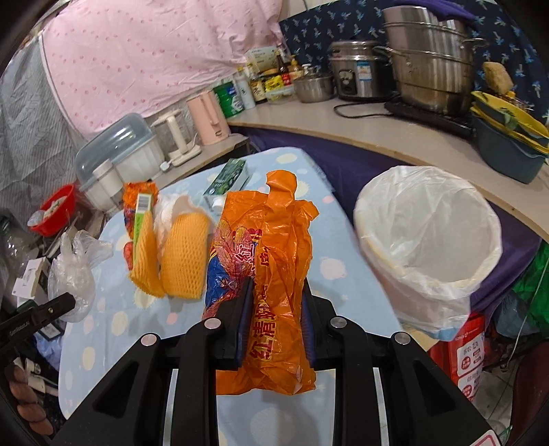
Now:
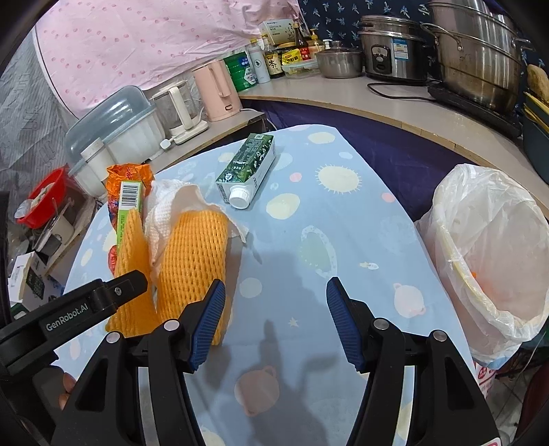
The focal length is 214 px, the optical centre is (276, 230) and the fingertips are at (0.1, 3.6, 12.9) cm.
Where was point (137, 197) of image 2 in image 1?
[148, 205]
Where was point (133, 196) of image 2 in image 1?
[146, 204]
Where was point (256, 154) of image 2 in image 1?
[231, 175]
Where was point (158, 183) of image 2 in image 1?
[162, 196]
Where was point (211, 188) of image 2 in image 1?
[201, 201]
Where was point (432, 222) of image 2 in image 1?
[354, 212]
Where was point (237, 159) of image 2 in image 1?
[218, 178]
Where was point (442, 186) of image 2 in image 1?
[369, 186]
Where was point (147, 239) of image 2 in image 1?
[155, 232]
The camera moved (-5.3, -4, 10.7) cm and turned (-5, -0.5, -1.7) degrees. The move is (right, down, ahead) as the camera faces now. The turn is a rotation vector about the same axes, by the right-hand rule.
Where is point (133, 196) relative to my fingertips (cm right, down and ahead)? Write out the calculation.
Match in image 1: (146, 204)
Lens distortion: too large to triangulate
Depth ≈ 20.9 cm
Right of the camera ≈ -16.9 cm
Down from the camera ≈ -4.1 cm
Offset = (right, down, depth) - fingertips = (-16.9, -4.1, 20.9) - (0.1, 3.6, 12.9) = (-17.0, -7.7, 8.0) cm
Would closing now pinch that exact spot? no
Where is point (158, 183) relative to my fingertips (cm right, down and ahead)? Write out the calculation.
Match in image 1: (162, 196)
Lens distortion: noticeable, but triangulation still works here
Corrected for the turn = (162, 196) rotated by (5, 0.5, 1.7) degrees = (164, 173)
Disparity in y = 173 - 183 = -10 px
Pixels from centre = 173 - 230 = -57 px
Depth = (focal length * move down - pixels from centre * move ahead) / disparity = (214 * (-4) - (-57) * 10.7) / (-10) = (-856 - (-609.9)) / (-10) = -246.1 / (-10) = 24.6 cm
Right of the camera ≈ -15.6 cm
Down from the camera ≈ -6.3 cm
Offset = (right, down, depth) - fingertips = (-15.6, -6.3, 24.6) - (0.1, 3.6, 12.9) = (-15.7, -9.9, 11.7) cm
Would closing now pinch that exact spot? no
